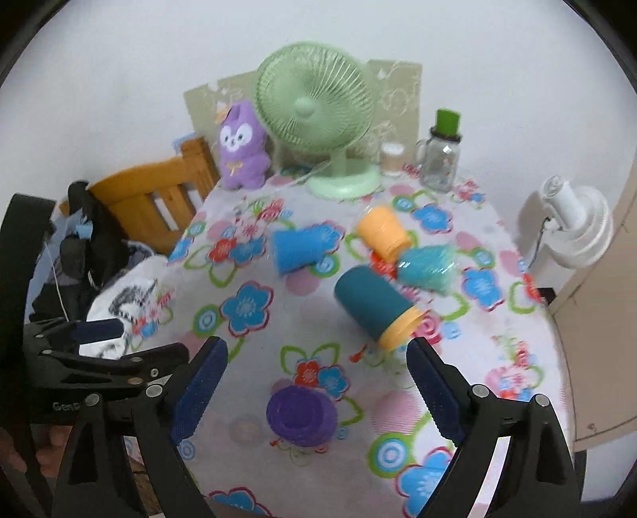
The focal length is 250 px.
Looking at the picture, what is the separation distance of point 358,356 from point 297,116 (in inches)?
14.46

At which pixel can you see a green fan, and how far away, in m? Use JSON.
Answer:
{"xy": [318, 115], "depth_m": 0.327}

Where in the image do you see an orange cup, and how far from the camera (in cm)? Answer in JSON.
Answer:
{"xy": [382, 231], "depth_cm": 35.2}

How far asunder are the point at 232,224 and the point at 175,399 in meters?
0.47

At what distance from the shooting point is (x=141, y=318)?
361mm

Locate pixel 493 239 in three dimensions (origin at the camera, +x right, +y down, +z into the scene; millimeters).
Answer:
(343, -63, 382)

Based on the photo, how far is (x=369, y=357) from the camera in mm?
287

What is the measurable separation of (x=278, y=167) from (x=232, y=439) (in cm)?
63.4

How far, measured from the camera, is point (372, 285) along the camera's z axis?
29.2 centimetres

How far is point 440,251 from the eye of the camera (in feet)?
0.97

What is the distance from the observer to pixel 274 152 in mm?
597

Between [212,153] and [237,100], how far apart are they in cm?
17.8

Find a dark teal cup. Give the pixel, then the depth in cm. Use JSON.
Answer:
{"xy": [374, 310], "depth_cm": 27.4}

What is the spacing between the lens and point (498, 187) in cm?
57.7

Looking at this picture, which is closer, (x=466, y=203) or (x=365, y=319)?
(x=365, y=319)

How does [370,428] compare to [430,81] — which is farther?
[430,81]

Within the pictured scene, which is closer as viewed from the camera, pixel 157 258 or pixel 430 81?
pixel 430 81

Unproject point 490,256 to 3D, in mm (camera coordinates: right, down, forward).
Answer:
(313, -28, 359)

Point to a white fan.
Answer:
[573, 227]

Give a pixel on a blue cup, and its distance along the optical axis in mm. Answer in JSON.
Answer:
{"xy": [303, 247], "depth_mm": 354}

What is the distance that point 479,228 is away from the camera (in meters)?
0.41

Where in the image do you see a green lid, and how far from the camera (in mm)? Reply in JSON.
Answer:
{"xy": [448, 123], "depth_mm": 370}

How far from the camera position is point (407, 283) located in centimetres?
32.3
